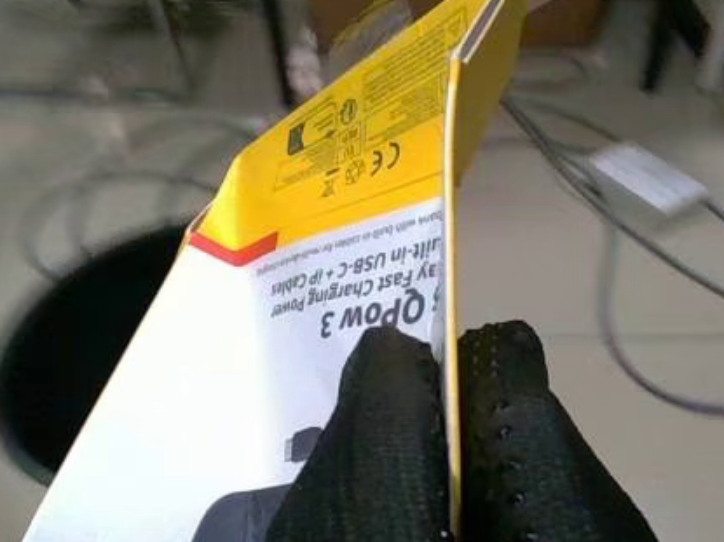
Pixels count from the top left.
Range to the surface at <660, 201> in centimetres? 87.0 cm.
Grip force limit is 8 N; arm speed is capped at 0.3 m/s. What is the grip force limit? The grip force limit is 8 N.
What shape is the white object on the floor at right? Roughly rectangular
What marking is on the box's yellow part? A CE mark and small symbols
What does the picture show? Black gripper fingers hold a flattened-looking yellow and white printed box above a pale floor with cables on it.
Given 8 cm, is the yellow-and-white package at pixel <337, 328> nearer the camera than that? No.
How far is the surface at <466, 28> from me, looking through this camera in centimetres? 13.0 cm.
